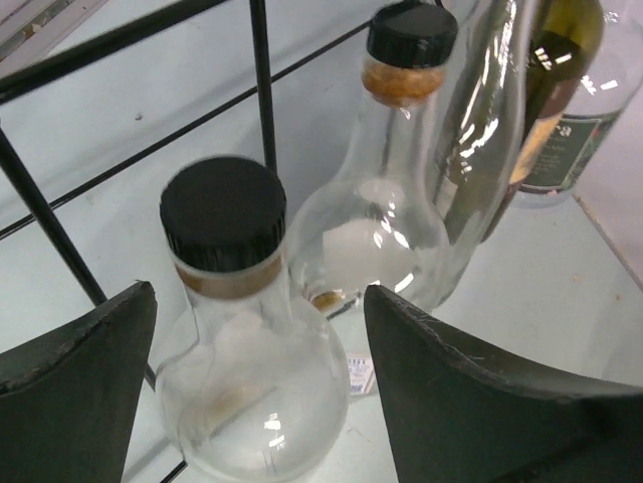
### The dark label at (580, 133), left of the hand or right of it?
Right

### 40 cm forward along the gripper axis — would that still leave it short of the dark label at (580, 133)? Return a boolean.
False

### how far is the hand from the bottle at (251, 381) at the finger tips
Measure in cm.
4.2 cm

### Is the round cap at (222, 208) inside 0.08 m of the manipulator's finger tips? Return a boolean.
True

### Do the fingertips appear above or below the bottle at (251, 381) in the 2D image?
Above

